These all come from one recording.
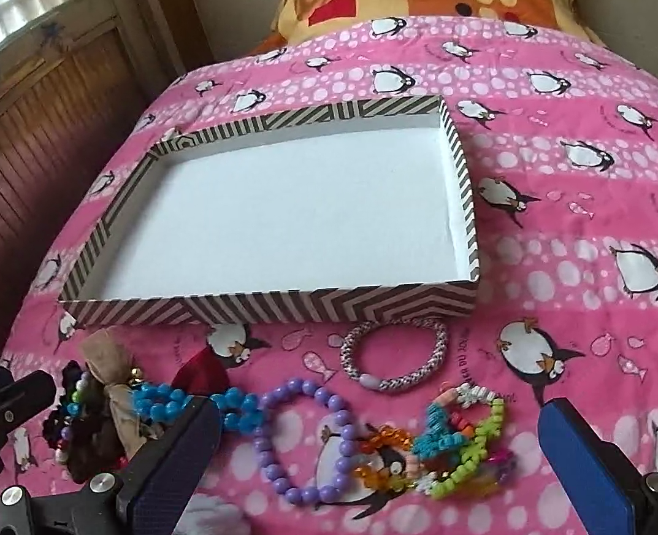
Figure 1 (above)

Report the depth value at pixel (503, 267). 23.3 centimeters.
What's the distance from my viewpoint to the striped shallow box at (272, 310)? 22.3 centimeters.
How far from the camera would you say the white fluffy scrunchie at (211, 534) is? 13.6 centimeters.
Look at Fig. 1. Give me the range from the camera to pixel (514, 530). 13.4 centimeters.
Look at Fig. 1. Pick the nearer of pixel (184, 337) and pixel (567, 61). Pixel (184, 337).
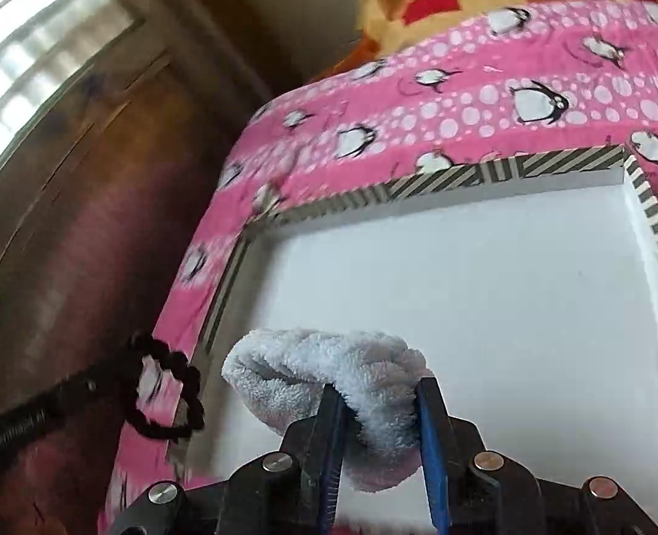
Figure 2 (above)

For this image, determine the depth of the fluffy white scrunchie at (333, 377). 11.0 centimeters.
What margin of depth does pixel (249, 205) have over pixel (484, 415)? 24.0 centimeters.
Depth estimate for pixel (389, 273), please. 27.1 centimeters.
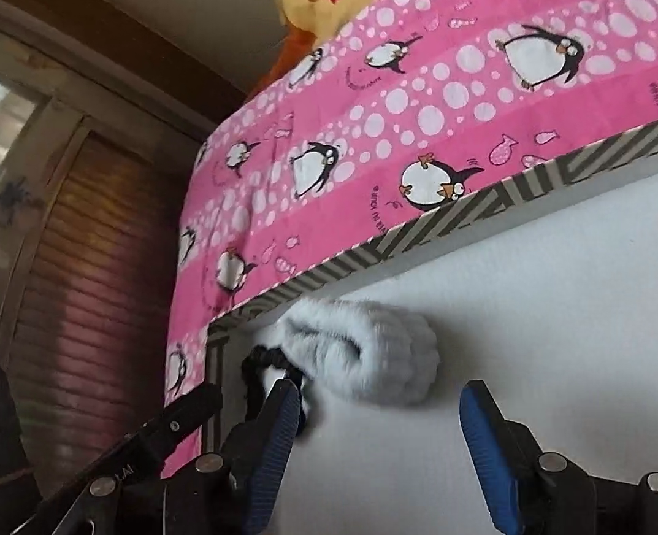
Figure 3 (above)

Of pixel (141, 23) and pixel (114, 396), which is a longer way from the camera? Pixel (141, 23).
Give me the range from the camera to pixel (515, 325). 15.4 centimeters.
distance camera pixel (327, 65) 33.1 centimeters.
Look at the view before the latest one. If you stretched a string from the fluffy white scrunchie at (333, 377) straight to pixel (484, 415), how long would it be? 11.9 centimeters.
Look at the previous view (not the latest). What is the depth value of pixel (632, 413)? 13.5 centimeters.
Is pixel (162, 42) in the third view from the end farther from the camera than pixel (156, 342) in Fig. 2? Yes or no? Yes.
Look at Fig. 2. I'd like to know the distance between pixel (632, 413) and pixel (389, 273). 18.7 centimeters.
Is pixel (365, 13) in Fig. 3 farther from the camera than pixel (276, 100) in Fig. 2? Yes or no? No.
